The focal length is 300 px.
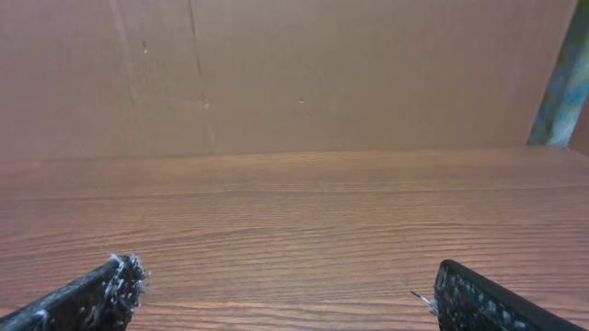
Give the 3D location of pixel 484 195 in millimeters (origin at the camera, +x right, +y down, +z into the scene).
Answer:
(296, 48, 456)

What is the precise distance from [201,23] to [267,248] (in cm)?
41.8

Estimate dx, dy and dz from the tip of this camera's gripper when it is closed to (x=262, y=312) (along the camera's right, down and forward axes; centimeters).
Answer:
(-2.8, 11.0, 19.6)

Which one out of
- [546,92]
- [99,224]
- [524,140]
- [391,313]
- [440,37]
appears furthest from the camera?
[524,140]

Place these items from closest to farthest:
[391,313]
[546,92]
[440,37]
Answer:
1. [391,313]
2. [440,37]
3. [546,92]

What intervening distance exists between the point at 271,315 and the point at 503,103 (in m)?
0.59

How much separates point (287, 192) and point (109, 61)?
42.8 cm

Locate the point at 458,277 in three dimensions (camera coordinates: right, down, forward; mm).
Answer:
(47, 32, 84)

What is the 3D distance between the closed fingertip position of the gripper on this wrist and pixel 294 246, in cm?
28.6

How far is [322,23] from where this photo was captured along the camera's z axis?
533 millimetres

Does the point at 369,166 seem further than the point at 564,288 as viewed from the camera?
Yes

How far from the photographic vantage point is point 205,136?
628mm

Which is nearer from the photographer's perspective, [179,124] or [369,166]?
[369,166]

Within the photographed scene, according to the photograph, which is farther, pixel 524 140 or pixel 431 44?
pixel 524 140

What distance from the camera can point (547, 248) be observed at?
0.35 m

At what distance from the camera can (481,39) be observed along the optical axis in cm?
53.5

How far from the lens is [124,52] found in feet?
1.84

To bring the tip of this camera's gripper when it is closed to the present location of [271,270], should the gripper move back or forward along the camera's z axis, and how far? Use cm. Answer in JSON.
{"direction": "forward", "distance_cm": 24.3}

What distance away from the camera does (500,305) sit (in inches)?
2.69

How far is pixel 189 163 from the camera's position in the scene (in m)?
0.61

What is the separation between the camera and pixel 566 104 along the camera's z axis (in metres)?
0.58

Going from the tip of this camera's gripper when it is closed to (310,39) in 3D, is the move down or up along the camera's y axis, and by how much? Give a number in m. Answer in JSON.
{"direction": "up", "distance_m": 0.263}

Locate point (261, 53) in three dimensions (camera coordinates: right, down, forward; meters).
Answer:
(-0.057, -0.206, 0.557)

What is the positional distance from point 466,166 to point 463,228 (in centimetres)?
19.6

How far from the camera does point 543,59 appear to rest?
1.789 feet

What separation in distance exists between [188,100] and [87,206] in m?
0.26

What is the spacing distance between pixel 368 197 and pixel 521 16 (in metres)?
0.42
